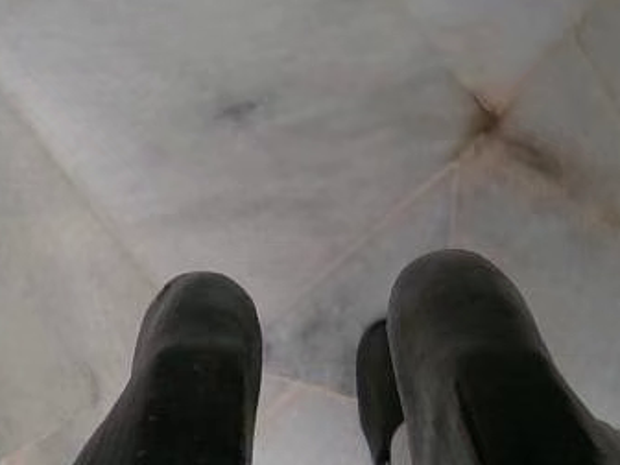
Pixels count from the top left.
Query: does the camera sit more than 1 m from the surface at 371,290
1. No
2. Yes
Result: 1. No
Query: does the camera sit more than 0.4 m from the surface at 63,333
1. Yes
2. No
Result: 1. Yes
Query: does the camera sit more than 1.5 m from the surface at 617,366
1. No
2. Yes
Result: 1. No
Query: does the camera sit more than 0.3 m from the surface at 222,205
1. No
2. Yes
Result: 2. Yes
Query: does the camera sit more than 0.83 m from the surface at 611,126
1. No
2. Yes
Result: 1. No
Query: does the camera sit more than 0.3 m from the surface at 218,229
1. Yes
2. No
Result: 1. Yes
